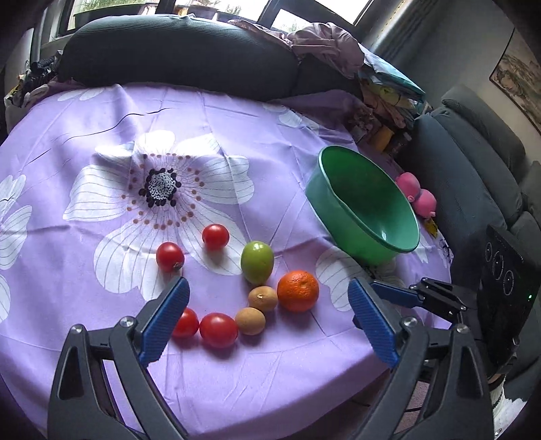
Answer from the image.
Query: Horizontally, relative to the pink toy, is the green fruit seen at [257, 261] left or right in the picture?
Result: Left
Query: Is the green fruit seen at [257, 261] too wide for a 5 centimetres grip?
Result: No
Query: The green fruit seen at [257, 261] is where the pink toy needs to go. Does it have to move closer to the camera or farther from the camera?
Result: Closer
